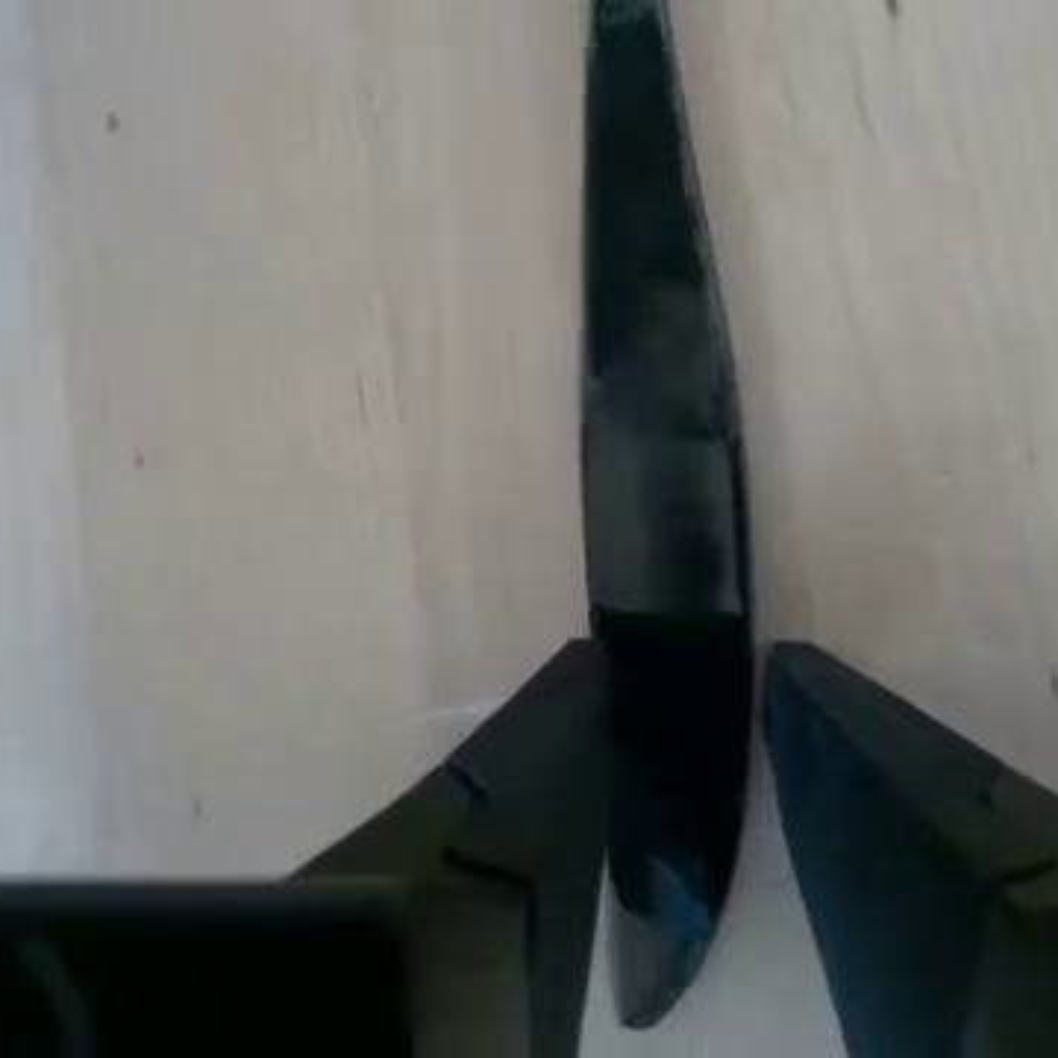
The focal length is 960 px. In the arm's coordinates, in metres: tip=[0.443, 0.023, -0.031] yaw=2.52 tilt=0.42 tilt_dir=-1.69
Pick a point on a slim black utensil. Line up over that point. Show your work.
Slim black utensil: at (659, 559)
Where the gripper would land: (703, 689)
Gap right in the picture ≈ -0.002 m
Gap up in the picture ≈ 0.016 m
Picture right, in the arm's axes = (cos(yaw), sin(yaw)) = (cos(2.52), sin(2.52)) = (-0.813, 0.582)
Picture up, in the arm's axes = (-sin(yaw), cos(yaw)) = (-0.582, -0.813)
Move = gap right × picture right + gap up × picture up = -0.002 × (-0.813, 0.582) + 0.016 × (-0.582, -0.813) = (-0.008, -0.014) m
New position = tip + move = (0.443, 0.023) + (-0.008, -0.014) = (0.435, 0.009) m
Distance to move = √((-0.008)² + (-0.014)²) = 0.016 m
Already lined up (within 0.02 m)? 0.016 < 0.02, so yes
